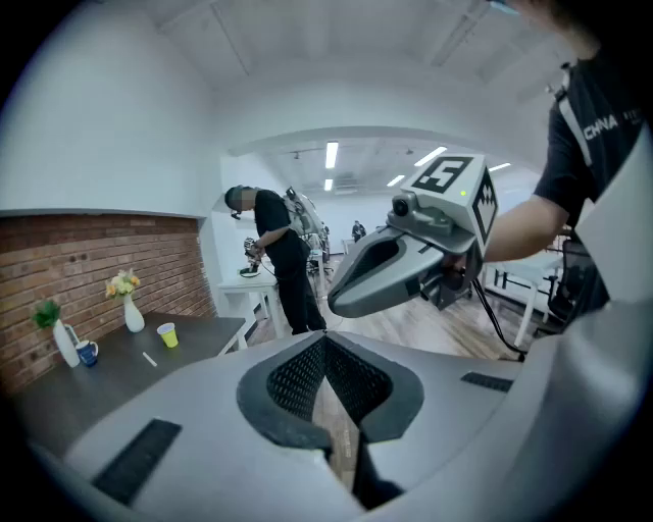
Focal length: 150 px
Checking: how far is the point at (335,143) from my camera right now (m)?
2.59
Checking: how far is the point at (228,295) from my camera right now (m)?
1.32
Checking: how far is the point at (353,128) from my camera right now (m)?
1.28
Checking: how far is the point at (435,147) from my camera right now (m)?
2.77
